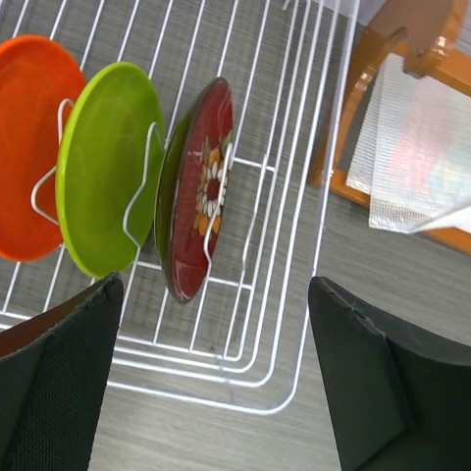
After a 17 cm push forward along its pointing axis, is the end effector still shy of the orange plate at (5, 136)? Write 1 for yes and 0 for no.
0

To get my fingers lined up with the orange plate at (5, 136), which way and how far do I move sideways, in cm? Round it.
Left by 13 cm.

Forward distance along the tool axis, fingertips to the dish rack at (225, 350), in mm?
60 mm.

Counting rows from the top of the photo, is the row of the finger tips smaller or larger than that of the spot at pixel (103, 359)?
Smaller.

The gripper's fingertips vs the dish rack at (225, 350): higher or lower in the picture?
Higher.

